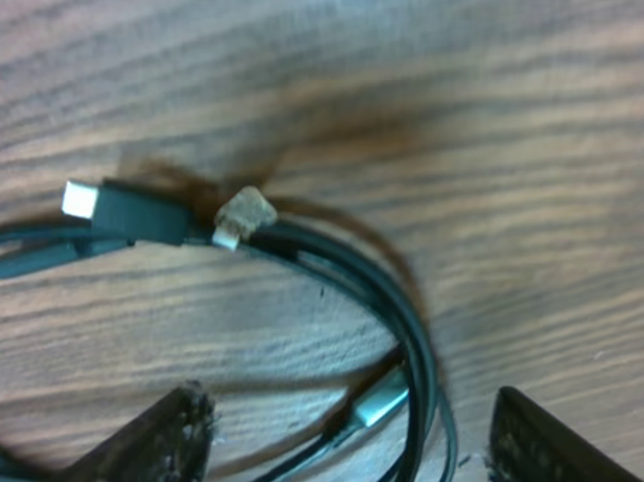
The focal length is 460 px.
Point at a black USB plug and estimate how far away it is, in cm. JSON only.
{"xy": [139, 215], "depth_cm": 11.8}
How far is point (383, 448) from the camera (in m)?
0.155
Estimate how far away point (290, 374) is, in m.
0.144
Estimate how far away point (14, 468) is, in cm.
15.1
